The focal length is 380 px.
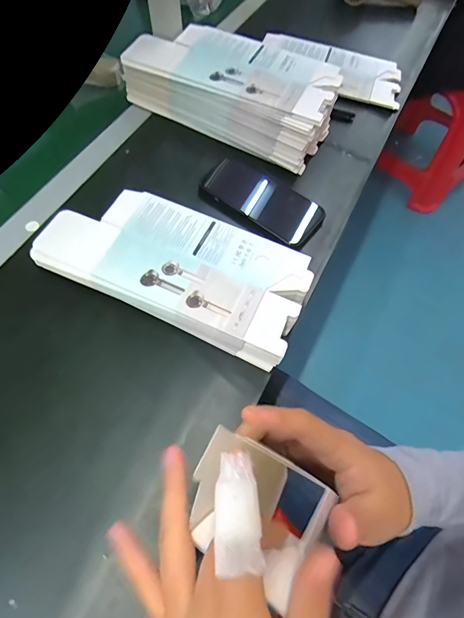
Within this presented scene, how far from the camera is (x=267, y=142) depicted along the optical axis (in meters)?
0.482

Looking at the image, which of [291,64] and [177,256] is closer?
[177,256]

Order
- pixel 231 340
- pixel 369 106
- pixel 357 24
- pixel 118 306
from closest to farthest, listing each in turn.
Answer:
pixel 231 340, pixel 118 306, pixel 369 106, pixel 357 24

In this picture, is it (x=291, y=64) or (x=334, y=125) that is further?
(x=334, y=125)

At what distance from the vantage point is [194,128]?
52.3cm

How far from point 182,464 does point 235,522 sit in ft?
0.175

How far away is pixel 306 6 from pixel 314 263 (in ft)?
2.117

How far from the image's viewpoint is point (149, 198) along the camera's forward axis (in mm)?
419

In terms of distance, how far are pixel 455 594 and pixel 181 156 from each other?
1.848 feet

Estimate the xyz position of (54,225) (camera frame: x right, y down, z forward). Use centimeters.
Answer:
(-18.5, -8.7, 39.8)

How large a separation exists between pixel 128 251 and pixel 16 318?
0.129 m

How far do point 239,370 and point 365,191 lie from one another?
1.406m

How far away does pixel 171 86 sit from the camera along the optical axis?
0.493 meters

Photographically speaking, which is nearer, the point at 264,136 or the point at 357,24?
the point at 264,136

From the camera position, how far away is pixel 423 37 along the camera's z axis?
68.7 cm

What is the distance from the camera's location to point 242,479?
16.4 centimetres

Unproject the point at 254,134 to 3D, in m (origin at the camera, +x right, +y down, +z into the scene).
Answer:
(0.028, -0.222, 0.486)

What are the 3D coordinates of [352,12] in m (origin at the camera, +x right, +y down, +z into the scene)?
(0.231, -0.569, 0.733)

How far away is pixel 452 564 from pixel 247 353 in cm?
26.5

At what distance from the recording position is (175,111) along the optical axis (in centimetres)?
51.9

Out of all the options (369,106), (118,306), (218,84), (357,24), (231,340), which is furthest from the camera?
(357,24)

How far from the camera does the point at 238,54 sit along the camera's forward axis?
1.625ft

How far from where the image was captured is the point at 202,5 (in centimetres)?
67.8
